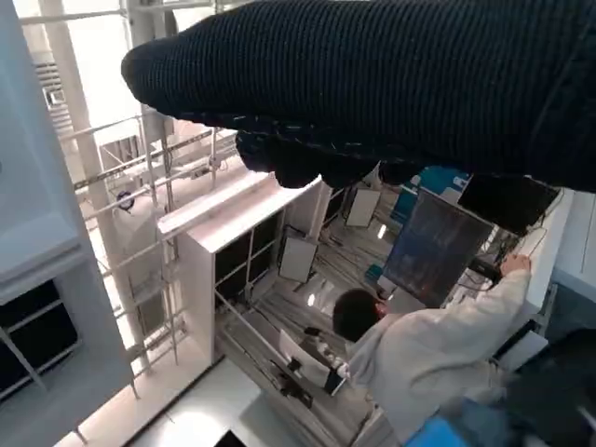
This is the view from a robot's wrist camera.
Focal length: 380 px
Would you say the glove at column 391, row 84 lies more than 90 mm from where the camera is? (Use n/a if it's out of view.) no
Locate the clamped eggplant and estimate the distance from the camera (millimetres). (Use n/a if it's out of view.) n/a
